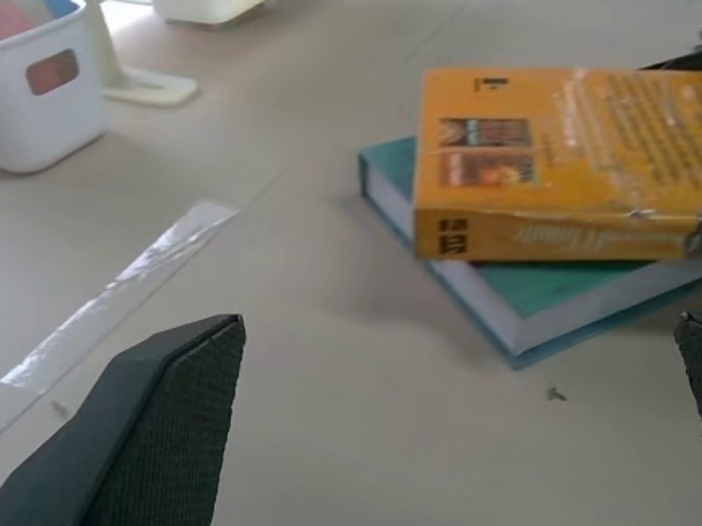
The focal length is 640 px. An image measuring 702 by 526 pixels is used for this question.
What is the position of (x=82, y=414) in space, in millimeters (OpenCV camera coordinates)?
(-29, 16, 70)

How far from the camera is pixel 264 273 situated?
343mm

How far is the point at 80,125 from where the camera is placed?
1.532ft

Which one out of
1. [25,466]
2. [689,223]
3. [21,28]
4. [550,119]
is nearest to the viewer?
[25,466]

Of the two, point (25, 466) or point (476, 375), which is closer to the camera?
point (25, 466)

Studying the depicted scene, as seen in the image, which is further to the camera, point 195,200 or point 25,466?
point 195,200

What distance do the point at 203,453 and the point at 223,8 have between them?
49.5 cm

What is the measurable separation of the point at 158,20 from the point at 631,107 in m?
0.506

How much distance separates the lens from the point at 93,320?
323 mm

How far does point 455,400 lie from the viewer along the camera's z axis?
26.8cm

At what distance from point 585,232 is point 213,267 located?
0.193 meters

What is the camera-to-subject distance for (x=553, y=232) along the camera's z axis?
275mm

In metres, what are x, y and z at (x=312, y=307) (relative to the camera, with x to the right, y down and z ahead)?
(-0.019, 0.023, 0.320)

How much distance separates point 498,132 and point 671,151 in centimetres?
8.6

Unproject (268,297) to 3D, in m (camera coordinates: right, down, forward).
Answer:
(-0.041, 0.018, 0.327)

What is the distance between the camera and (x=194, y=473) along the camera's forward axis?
0.079m

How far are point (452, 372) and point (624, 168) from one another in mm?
127

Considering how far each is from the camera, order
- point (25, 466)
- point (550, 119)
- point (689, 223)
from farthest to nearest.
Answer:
point (550, 119)
point (689, 223)
point (25, 466)

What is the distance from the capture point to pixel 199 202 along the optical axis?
0.402 metres

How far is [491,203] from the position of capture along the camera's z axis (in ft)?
0.916

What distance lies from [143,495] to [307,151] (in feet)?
1.282

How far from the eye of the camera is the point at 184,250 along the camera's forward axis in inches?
14.32
